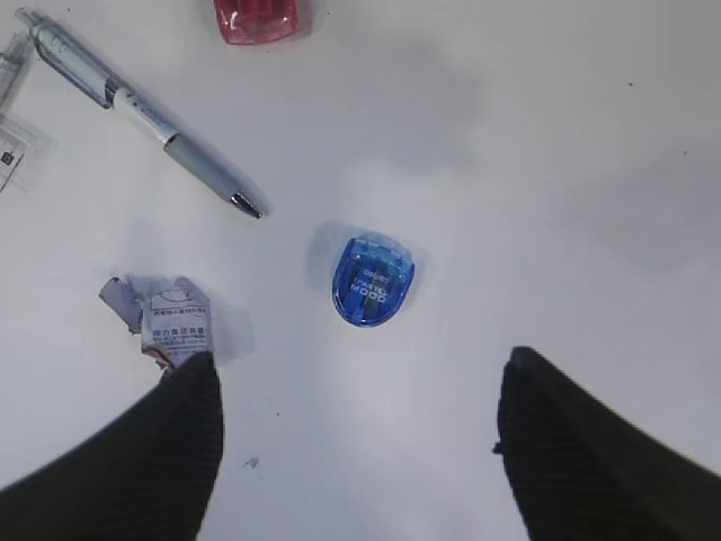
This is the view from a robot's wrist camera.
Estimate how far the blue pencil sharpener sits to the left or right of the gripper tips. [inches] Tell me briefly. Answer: For the blue pencil sharpener: 0.4 inches to the right.
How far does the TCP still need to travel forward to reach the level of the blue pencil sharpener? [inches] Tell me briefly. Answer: 5.4 inches or so.
